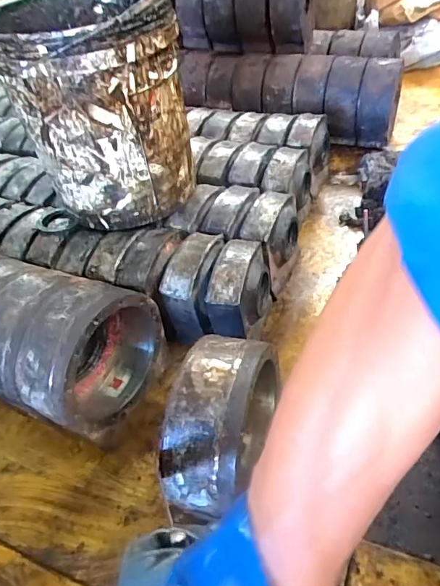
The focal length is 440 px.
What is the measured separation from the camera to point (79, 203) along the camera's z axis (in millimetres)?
804

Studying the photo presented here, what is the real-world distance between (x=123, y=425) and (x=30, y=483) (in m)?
0.160

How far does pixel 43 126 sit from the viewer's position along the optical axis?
0.705 m

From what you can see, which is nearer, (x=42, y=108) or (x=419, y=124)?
(x=42, y=108)

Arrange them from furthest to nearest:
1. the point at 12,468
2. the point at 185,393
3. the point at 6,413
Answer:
the point at 6,413 → the point at 12,468 → the point at 185,393

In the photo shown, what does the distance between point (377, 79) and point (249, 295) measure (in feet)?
2.494

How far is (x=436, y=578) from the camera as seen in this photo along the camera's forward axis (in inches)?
21.94

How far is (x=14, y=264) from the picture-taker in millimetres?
766

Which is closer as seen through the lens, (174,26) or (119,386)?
(174,26)

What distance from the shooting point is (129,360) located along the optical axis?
79.5 cm

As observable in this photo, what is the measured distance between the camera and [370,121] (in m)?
1.157

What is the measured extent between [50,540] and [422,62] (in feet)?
5.914

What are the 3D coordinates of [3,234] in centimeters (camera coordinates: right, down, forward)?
(-41.8, -11.6, 89.7)

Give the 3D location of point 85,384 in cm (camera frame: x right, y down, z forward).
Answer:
(-22.4, 15.3, 76.8)

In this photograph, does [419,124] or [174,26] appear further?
[419,124]

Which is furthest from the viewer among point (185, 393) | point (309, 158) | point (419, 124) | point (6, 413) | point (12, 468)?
point (419, 124)

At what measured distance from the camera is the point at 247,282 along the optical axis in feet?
2.363

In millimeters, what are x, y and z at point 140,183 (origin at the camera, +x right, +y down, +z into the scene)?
(-135, -190, 773)

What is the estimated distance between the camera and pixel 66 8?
784 millimetres

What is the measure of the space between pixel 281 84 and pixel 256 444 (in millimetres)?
974

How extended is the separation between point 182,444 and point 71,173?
49.0 cm

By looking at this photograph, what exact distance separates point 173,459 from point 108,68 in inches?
20.64

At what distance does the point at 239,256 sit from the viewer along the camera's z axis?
2.443ft
